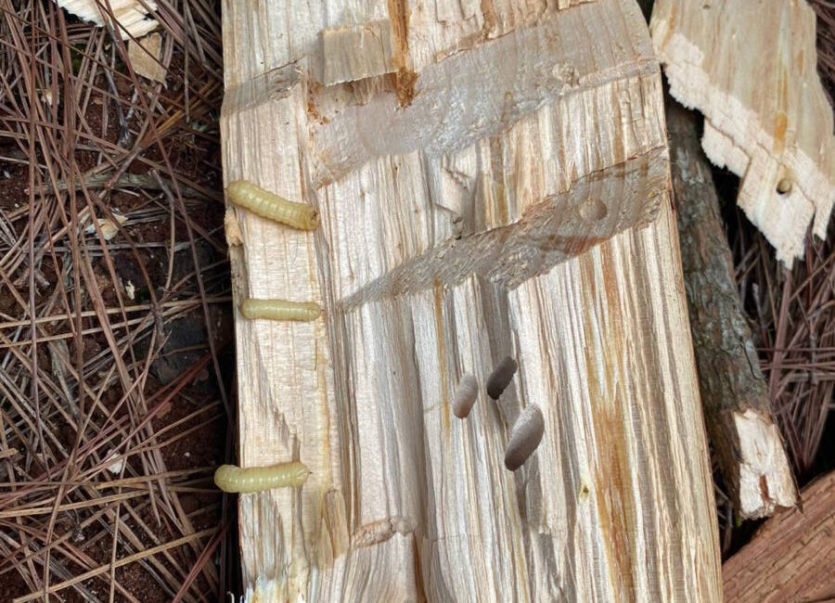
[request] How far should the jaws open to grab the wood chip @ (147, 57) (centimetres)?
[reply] 1.3 centimetres.
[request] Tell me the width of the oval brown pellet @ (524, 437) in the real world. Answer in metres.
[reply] 0.009 metres.
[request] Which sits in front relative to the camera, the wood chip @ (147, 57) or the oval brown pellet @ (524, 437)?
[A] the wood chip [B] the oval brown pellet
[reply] [B]
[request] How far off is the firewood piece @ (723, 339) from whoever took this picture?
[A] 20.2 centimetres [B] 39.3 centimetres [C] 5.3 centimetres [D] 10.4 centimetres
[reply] [B]
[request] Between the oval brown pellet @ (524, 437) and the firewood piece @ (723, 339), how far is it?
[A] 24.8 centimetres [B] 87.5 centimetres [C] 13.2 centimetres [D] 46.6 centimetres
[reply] [C]
